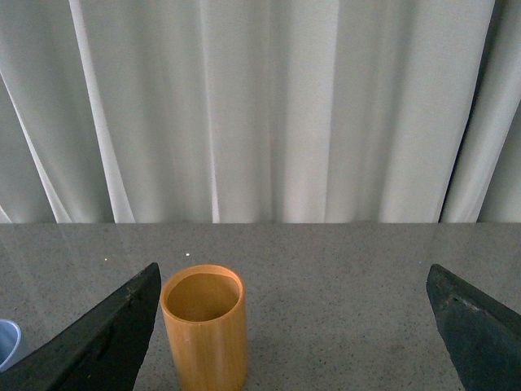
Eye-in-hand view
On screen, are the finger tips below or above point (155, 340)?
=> Above.
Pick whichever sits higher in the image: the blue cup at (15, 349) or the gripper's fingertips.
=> The gripper's fingertips.
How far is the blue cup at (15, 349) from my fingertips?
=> 31.6 cm.
